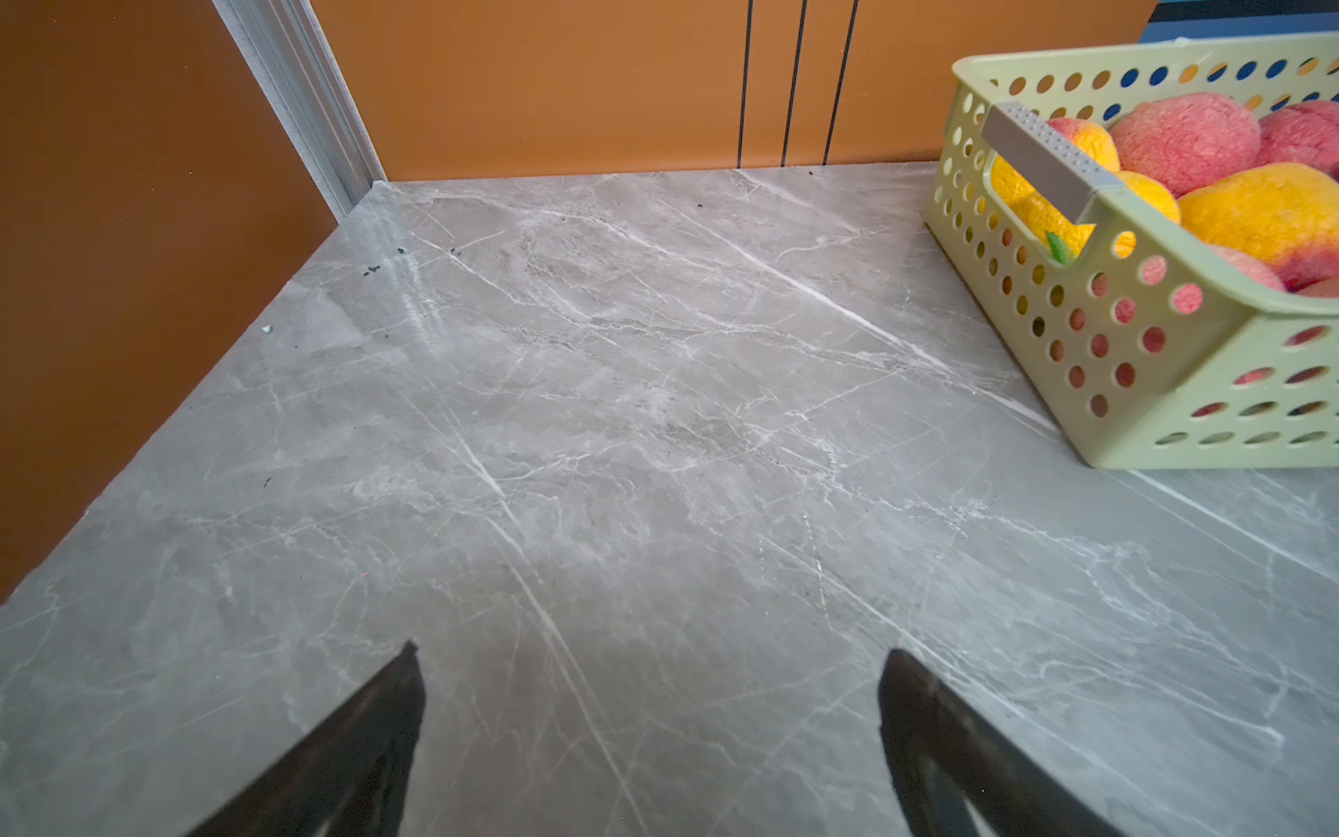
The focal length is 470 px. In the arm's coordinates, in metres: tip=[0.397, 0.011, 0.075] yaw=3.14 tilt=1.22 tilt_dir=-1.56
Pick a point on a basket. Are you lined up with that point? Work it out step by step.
Basket: at (1130, 348)
Where the gripper would land if it went straight down: (665, 740)
Gap right in the image ~ 0.166 m
Gap up in the image ~ 0.097 m
Image right, in the arm's axes = (cos(yaw), sin(yaw)) = (cos(3.14), sin(3.14)) = (-1.000, 0.002)
Image up, in the arm's axes = (-sin(yaw), cos(yaw)) = (-0.002, -1.000)
Move = gap right * image right + gap up * image up = 0.166 * (-1.000, 0.002) + 0.097 * (-0.002, -1.000) = (-0.166, -0.097) m
Target = tip + move = (0.397, 0.011) + (-0.166, -0.097) = (0.231, -0.086) m
Length of the move = sqrt((-0.166)**2 + (-0.097)**2) = 0.192 m
Lined up (within 0.02 m)? 0.192 >= 0.02, so no
